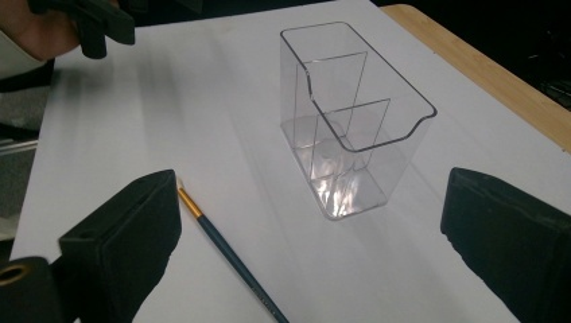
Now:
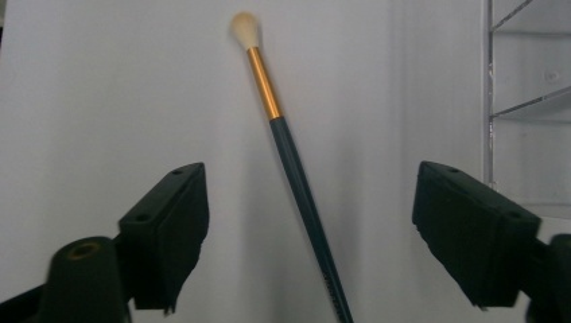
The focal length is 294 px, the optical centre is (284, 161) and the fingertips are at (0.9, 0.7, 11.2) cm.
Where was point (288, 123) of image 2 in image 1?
[210, 220]
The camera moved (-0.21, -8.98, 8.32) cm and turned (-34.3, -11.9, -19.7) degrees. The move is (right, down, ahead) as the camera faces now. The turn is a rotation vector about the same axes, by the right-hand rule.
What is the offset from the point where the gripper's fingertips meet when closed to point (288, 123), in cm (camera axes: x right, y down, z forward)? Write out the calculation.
Same point in image 1: (210, 220)
Lens distortion: small
Corrected for the turn = (210, 220) rotated by (34.3, 11.9, 19.7) degrees = (286, 20)
Disparity in y = 20 − 123 = -103 px
Pixels from centre = 20 − 161 = -141 px
Depth = (focal length × move down − pixels from centre × move ahead) / disparity = (294 × (-8.98) − (-141) × 8.32) / (-103) = (-2640.12 − (-1173.12)) / (-103) = -1467 / (-103) = 14.2 cm
Right of the camera = (x − centre x) × depth / focal length = (288 − 284) × 14.2 / 294 = 0.2 cm
Down from the camera = (y − centre y) × depth / focal length = (123 − 161) × 14.2 / 294 = -1.8 cm
From the fingertips = (right, down, depth) − fingertips = (0.2, -1.8, 14.2) − (0.9, 0.7, 11.2) = (-0.7, -2.5, 3.0) cm
Between the fingers? no
